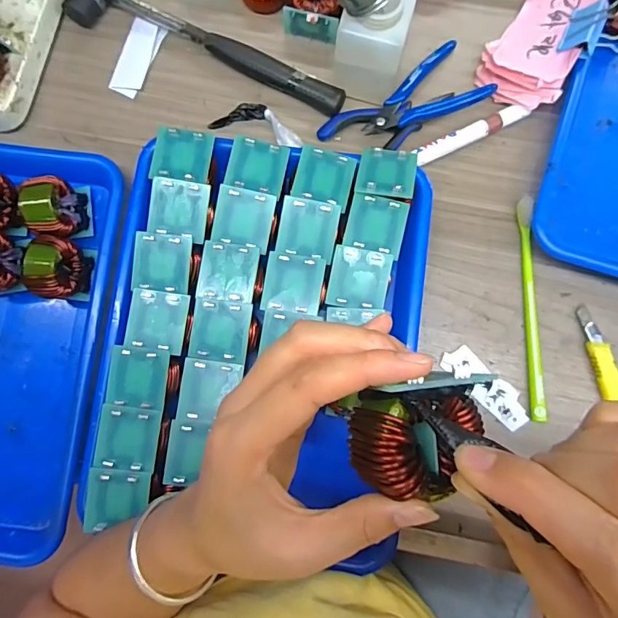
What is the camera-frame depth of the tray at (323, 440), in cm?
37.2
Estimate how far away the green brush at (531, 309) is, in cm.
39.2
